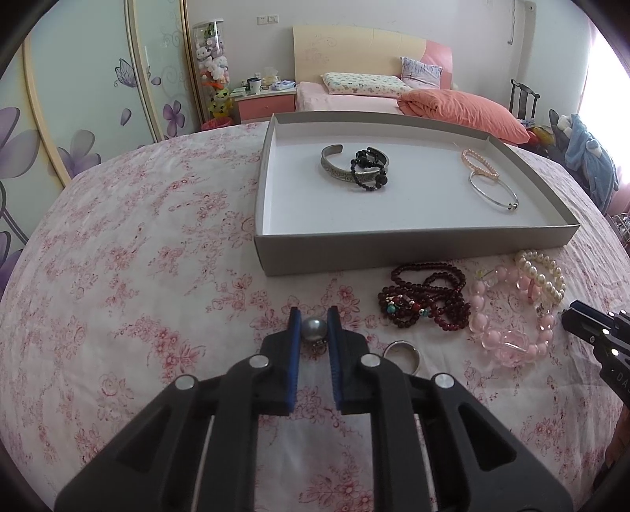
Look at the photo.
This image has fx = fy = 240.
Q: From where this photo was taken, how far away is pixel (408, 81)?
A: approx. 152.8 centimetres
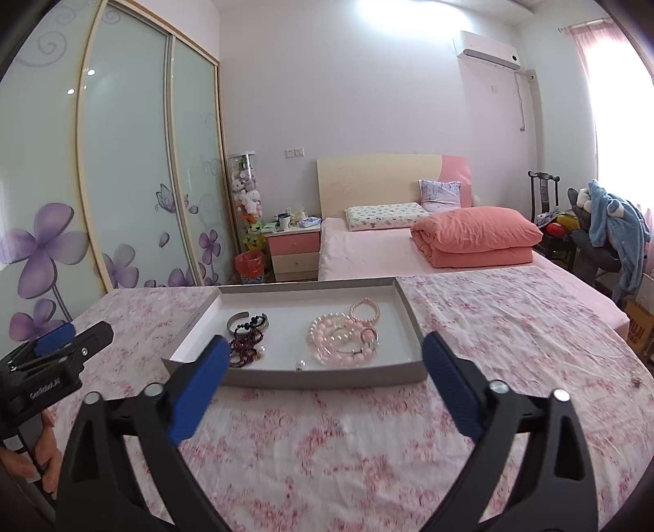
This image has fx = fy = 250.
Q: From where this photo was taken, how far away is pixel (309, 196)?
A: approx. 228.1 centimetres
